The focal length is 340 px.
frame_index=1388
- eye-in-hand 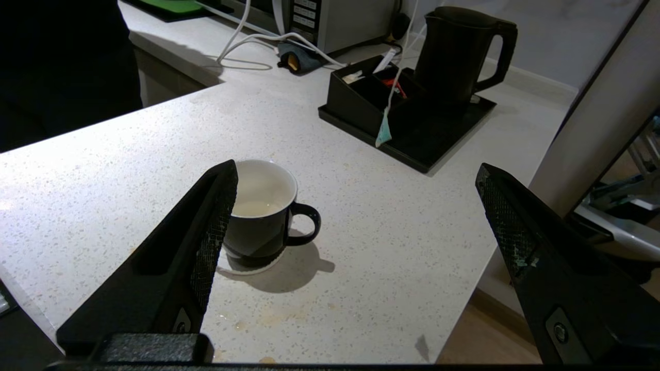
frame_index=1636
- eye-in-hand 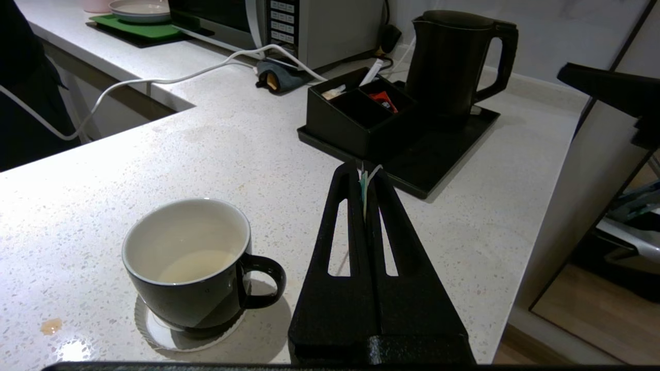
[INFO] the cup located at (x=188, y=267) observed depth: 12 in
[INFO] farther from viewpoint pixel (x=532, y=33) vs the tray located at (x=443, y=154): pixel (x=532, y=33)
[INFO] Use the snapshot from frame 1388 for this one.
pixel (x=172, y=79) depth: 33 in
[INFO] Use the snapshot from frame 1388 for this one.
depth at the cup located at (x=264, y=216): 12 in
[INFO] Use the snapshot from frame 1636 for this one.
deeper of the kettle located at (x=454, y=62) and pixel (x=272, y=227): the kettle located at (x=454, y=62)
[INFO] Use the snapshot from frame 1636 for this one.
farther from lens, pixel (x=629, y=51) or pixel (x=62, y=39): pixel (x=62, y=39)
